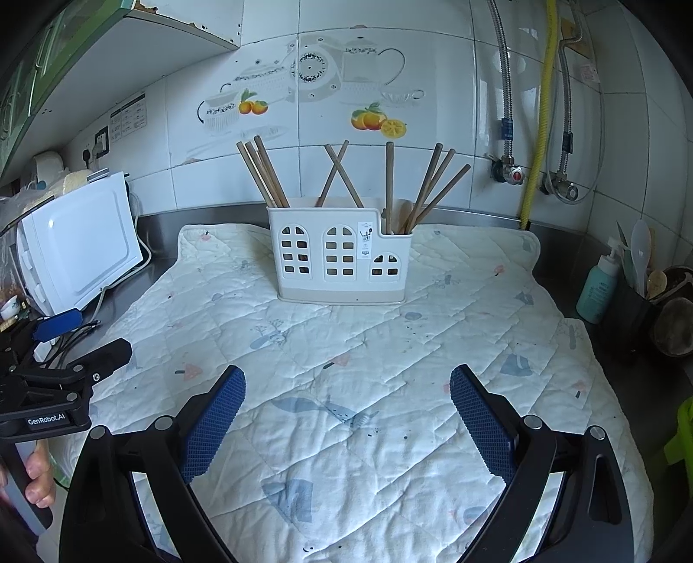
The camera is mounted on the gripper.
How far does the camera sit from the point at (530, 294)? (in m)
0.405 m.

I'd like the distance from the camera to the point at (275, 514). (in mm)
146 mm.

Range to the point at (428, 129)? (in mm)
398 mm.

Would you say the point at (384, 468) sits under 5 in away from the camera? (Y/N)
N.

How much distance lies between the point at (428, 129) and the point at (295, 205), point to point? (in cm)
27.8 cm.

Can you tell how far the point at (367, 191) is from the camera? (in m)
0.479 m.

